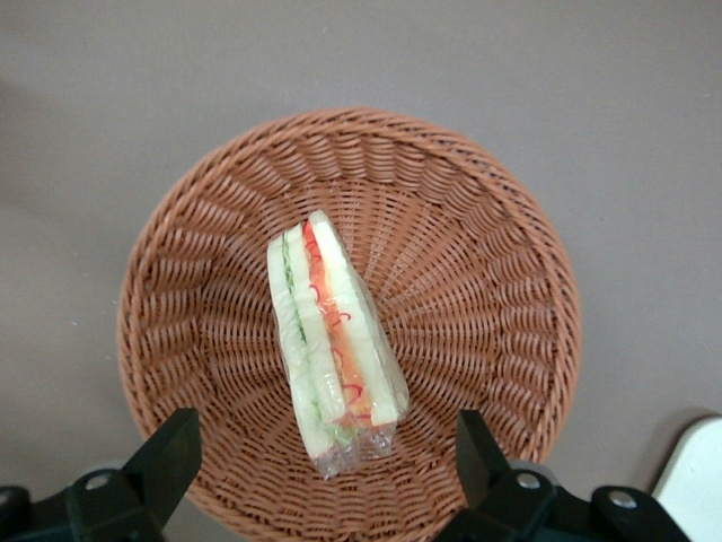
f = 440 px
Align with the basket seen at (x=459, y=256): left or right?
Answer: Going by the photo, right.
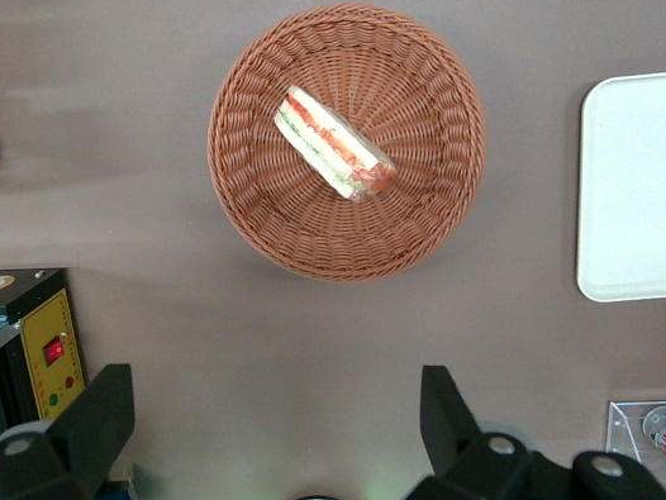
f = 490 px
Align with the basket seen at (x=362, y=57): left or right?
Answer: Going by the photo, right.
